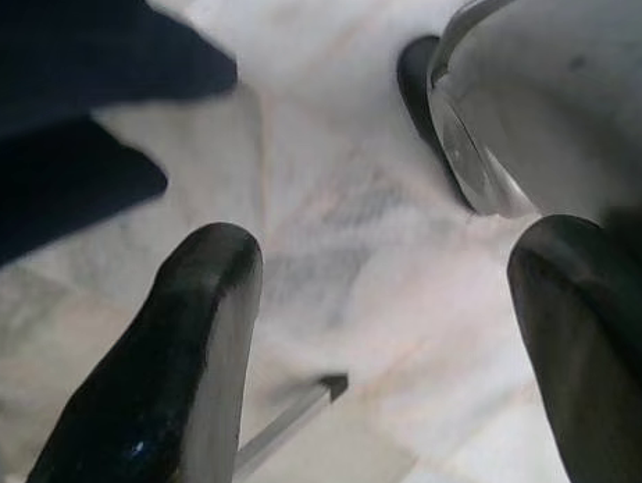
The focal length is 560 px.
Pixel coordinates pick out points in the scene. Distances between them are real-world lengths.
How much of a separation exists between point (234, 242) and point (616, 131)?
0.067 metres

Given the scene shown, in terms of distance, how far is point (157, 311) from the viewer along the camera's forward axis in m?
0.071

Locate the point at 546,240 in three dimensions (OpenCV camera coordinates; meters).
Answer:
(0.035, 0.000, 0.086)

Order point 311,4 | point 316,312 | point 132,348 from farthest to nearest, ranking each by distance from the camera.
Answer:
point 316,312 > point 311,4 > point 132,348

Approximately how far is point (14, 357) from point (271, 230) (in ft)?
1.194

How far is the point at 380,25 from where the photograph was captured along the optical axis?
53.7 cm

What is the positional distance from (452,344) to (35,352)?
50.2 cm

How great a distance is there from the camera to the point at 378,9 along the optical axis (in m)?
0.532

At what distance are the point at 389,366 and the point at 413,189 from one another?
21.6cm

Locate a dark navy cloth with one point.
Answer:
(25,61)

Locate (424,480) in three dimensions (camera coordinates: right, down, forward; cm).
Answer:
(13.4, 30.8, 71.8)

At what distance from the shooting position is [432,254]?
611mm

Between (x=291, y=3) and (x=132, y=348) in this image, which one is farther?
(x=291, y=3)

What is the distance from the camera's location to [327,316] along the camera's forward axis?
2.125ft

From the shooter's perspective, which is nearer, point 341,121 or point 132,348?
point 132,348

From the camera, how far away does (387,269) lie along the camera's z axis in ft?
2.043

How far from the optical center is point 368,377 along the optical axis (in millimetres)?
670

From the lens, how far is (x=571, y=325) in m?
0.076
